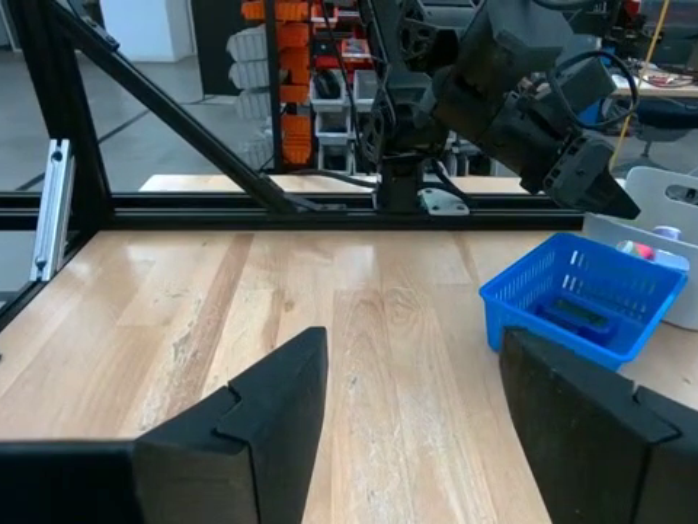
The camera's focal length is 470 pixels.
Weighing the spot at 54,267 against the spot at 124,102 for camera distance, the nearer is the spot at 54,267.
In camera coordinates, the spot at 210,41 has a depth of 154.7 inches.
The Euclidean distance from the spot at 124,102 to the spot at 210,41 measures 36.4 inches.
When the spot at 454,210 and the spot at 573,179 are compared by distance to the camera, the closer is the spot at 573,179.
